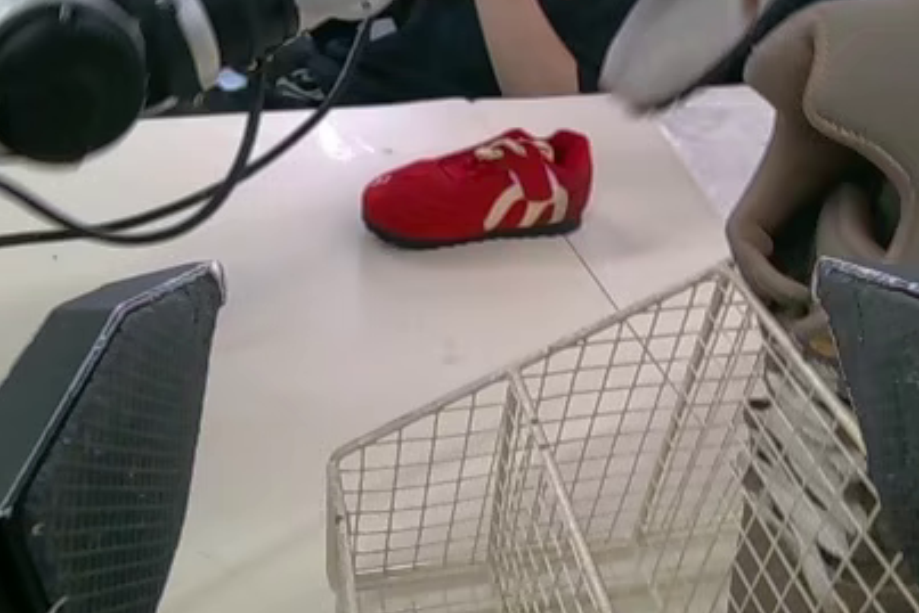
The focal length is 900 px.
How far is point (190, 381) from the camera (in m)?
0.09
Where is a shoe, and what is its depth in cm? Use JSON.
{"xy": [518, 185], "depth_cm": 59.9}
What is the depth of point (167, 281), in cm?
8.9
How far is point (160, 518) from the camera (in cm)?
8.1
